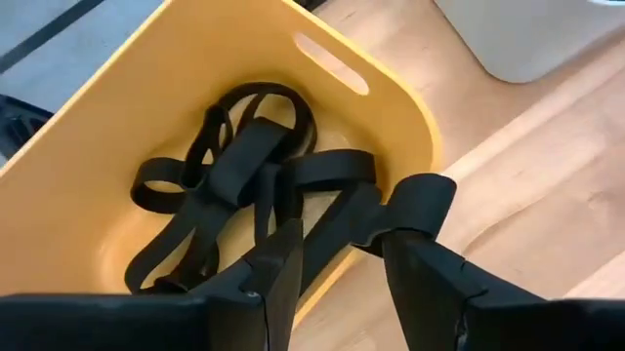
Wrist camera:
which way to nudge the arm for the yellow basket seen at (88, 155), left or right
left
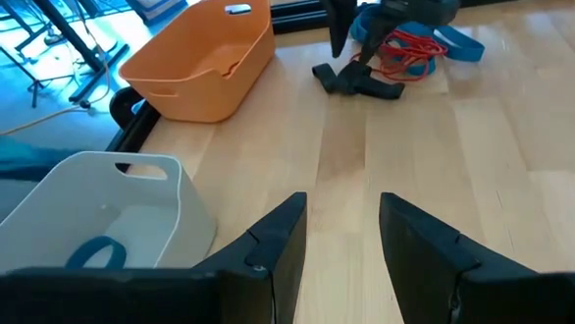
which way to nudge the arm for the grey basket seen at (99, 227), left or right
left
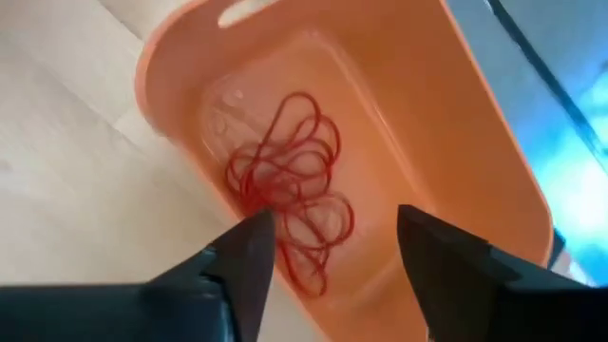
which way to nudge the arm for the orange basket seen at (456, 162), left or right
right
